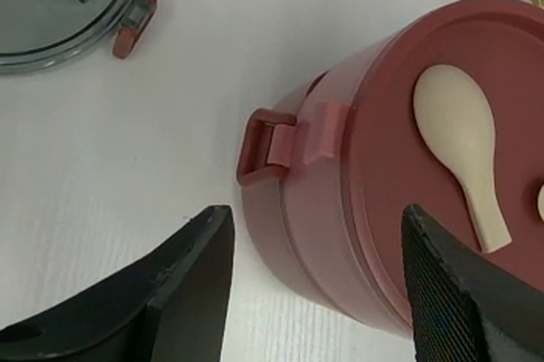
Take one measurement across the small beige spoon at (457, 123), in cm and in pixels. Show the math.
Actual span ≈ 6.3 cm
Endpoints: (430, 69), (501, 211)
Apparent span = √((501 - 430)² + (211 - 69)²) = 159 px
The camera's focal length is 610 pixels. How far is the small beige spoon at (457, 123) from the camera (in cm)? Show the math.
Distance = focal length · actual span / apparent span = 610 · 6.3 / 159 = 24.2 cm
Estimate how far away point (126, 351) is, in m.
0.072
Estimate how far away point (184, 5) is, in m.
0.367
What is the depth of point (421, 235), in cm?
12.3
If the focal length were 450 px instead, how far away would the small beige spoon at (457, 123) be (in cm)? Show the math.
Distance = focal length · actual span / apparent span = 450 · 6.3 / 159 = 17.8 cm
